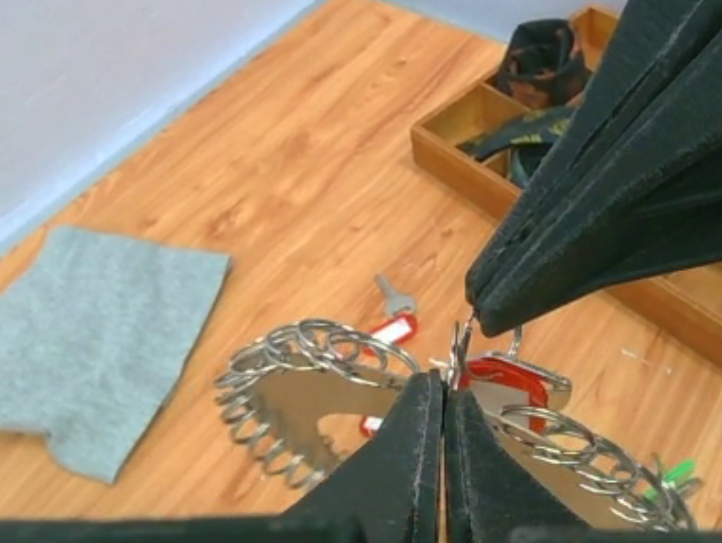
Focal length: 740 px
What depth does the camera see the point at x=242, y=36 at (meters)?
About 0.879 m from the camera.
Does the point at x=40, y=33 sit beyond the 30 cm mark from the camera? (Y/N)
Y
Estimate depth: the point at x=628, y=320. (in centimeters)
About 56.9 cm from the camera.
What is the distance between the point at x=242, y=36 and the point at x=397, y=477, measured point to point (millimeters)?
Around 851 mm, point to point.
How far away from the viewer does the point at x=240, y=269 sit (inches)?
About 26.1 in.
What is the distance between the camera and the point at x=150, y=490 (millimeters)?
Depth: 543 mm.
